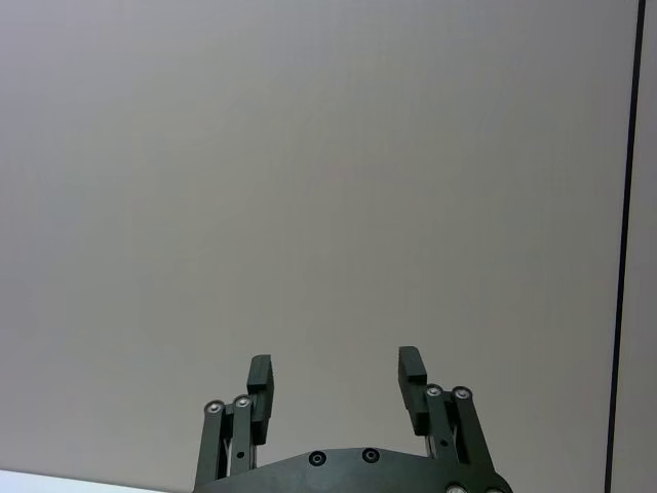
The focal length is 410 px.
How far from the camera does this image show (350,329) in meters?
0.343

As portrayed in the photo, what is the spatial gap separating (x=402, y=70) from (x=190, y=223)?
0.217 m

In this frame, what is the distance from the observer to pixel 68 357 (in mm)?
419

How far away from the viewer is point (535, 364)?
12.30 inches

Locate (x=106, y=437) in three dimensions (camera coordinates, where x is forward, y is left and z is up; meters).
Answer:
(0.428, 0.235, -0.203)

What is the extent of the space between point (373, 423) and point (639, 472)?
8.08 inches

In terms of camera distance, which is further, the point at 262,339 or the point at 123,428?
the point at 123,428

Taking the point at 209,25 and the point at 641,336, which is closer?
the point at 641,336

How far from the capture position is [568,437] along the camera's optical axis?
1.040ft

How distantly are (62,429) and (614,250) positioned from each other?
1.814 feet

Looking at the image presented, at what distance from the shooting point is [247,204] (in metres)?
0.343

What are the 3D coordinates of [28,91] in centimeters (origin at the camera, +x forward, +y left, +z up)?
(37.0, 27.5, 14.3)

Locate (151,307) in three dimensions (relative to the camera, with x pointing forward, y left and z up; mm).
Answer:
(387, 168, -58)

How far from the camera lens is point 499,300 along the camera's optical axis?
309mm

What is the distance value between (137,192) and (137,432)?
251 mm

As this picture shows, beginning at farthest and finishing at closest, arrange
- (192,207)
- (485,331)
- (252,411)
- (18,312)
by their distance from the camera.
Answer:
(18,312) → (192,207) → (485,331) → (252,411)

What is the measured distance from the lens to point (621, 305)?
0.289m

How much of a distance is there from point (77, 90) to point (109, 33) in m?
0.059

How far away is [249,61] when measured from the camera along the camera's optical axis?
12.54 inches

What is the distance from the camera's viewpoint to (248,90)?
323mm

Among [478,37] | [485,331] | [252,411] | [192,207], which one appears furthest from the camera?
[192,207]

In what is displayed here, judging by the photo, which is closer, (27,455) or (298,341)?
(298,341)

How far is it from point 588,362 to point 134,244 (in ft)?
1.295
